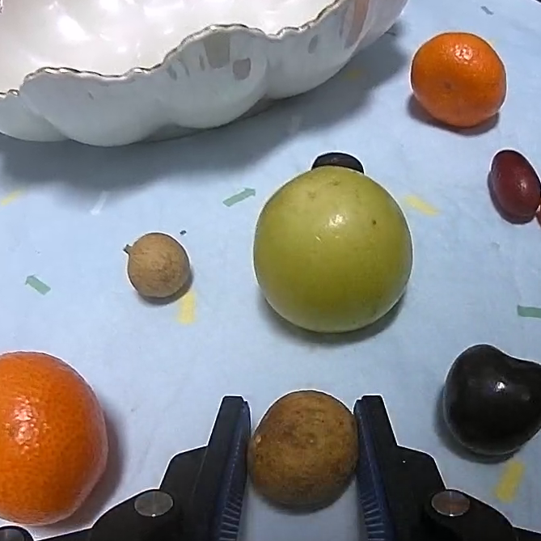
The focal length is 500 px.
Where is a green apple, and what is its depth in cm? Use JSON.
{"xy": [331, 243], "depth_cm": 12.7}
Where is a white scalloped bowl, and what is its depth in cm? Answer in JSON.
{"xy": [276, 35], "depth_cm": 16.7}
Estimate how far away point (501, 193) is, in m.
0.174
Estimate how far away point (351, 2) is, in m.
0.171
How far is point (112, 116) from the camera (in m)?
0.176
